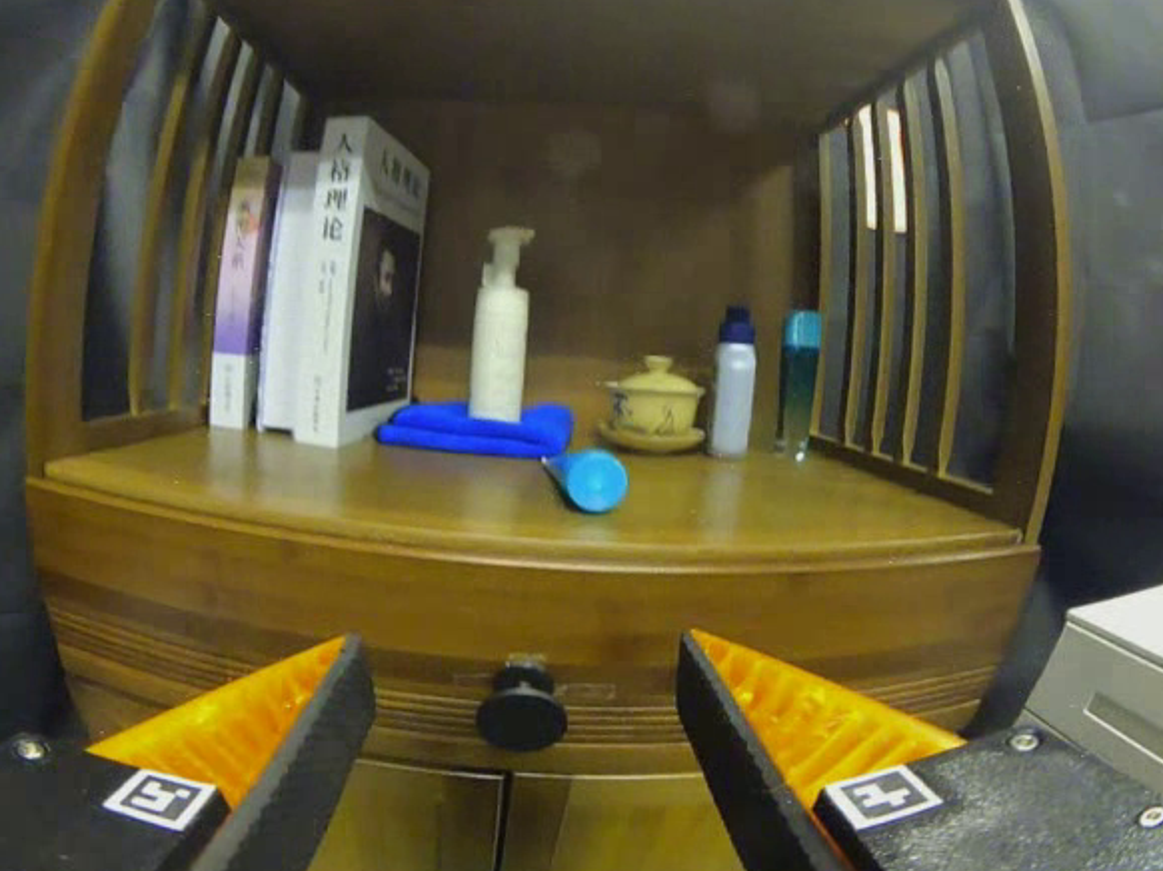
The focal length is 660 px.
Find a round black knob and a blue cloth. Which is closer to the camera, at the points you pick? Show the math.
Round black knob: at (518, 714), depth ≈ 21.2 cm
Blue cloth: at (438, 428), depth ≈ 46.5 cm
Comparison: 21.2 < 46.5
Answer: round black knob
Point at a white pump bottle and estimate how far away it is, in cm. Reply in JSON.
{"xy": [500, 318], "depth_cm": 51.2}
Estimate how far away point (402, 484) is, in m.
0.352
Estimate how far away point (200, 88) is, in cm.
40.0
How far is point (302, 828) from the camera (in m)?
0.079
